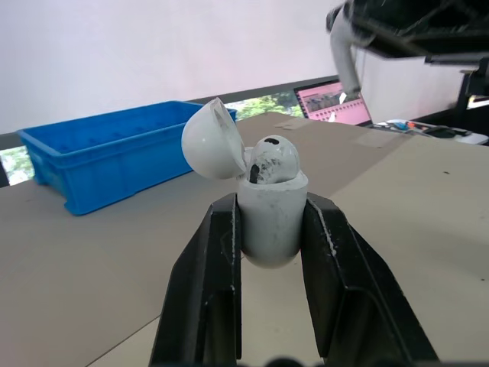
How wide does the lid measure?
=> 0.017 m
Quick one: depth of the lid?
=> 0.080 m
